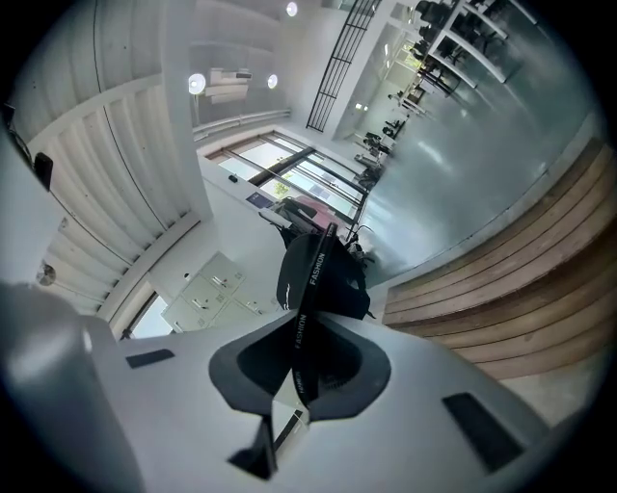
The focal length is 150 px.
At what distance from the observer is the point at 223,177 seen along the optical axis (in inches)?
103.38

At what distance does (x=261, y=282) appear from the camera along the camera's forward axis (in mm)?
1870

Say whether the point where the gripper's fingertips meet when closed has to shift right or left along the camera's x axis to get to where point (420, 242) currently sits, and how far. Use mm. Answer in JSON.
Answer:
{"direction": "right", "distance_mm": 955}

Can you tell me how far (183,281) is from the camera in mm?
1552

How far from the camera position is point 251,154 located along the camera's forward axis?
13.017 feet

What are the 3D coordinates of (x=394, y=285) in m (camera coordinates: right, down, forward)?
(0.798, 0.398, 1.137)

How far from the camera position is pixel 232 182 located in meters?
2.628

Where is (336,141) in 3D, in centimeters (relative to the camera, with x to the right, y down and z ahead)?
(142.8, -439.2, 560.1)

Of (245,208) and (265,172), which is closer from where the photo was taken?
(245,208)

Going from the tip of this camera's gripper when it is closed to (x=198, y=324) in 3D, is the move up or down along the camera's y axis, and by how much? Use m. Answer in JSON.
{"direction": "down", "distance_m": 0.720}

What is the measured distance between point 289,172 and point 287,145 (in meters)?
1.878

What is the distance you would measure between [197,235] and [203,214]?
1.119 feet

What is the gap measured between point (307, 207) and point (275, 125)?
534.2 cm

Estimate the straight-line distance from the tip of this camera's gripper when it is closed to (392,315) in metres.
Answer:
1.200

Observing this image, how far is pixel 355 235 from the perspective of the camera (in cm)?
222.2

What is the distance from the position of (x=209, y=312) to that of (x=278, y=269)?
1066mm

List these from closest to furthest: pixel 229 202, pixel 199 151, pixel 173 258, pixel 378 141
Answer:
1. pixel 173 258
2. pixel 229 202
3. pixel 199 151
4. pixel 378 141

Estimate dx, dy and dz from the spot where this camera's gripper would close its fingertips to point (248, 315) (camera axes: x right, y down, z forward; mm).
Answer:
(-524, 654, 1129)

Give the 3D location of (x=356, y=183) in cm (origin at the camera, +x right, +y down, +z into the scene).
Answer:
(173.0, -191.8, 453.4)

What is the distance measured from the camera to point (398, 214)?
1702 millimetres

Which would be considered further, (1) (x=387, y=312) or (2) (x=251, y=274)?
(2) (x=251, y=274)

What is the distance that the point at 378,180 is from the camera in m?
4.152

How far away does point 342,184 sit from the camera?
4.288 m

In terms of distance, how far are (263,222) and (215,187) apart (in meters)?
1.278

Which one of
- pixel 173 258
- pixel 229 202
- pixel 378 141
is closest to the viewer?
pixel 173 258

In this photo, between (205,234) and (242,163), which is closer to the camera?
(205,234)

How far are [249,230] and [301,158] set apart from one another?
11.231 feet
